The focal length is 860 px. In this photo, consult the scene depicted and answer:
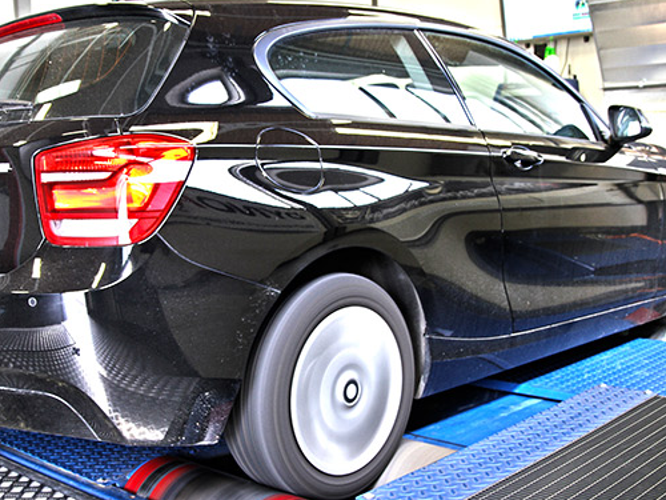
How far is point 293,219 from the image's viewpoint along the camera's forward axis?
80.9 inches

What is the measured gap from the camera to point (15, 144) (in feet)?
6.27

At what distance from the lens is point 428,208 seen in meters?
2.45

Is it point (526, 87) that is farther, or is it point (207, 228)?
point (526, 87)

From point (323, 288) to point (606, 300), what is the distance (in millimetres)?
1620

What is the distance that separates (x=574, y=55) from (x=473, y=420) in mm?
8812

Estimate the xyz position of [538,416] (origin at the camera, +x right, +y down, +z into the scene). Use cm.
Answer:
(56, 46, 239)

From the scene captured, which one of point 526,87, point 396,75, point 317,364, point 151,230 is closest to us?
point 151,230

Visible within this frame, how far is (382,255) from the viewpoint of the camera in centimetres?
239

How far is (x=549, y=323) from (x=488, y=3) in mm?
8760

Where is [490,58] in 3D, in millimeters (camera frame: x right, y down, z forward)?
(552, -673, 3081)

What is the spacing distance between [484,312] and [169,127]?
122 centimetres

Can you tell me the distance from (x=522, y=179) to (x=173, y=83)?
132 centimetres

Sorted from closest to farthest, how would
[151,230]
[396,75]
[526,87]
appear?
[151,230]
[396,75]
[526,87]

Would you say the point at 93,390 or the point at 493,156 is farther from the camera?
the point at 493,156

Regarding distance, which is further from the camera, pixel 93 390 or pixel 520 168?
pixel 520 168

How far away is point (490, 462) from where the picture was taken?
203 cm

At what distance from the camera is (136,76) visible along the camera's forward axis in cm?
199

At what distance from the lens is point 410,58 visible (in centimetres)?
267

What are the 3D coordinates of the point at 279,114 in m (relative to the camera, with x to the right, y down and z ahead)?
(-0.13, -0.33, 2.12)

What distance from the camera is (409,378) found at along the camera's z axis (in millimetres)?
2457

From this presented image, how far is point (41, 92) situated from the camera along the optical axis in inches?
82.4

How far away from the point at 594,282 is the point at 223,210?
1806mm
